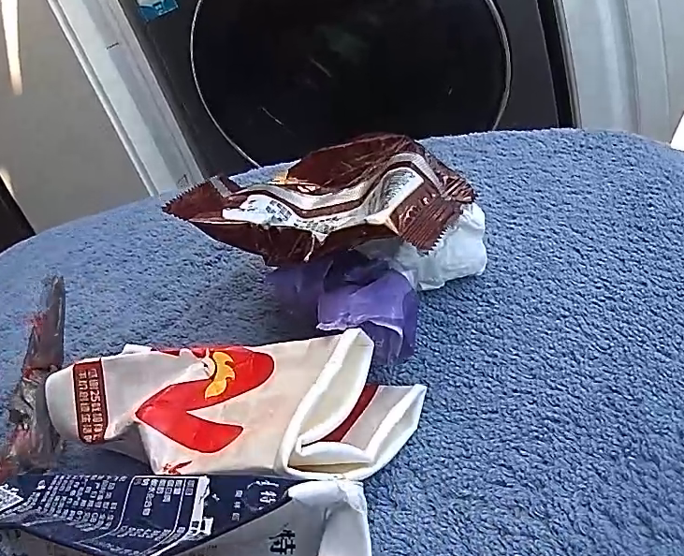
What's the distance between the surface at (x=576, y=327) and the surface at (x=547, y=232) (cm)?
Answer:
Straight line: 6.8 centimetres.
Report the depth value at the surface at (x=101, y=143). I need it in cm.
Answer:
Looks like 93.6 centimetres.
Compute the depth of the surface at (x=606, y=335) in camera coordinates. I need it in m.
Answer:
Its depth is about 0.191 metres.
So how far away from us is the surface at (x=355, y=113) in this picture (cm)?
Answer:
Depth: 87.7 centimetres.
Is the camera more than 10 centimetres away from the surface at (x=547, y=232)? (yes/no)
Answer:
Yes.
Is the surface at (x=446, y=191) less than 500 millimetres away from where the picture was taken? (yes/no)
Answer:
Yes.
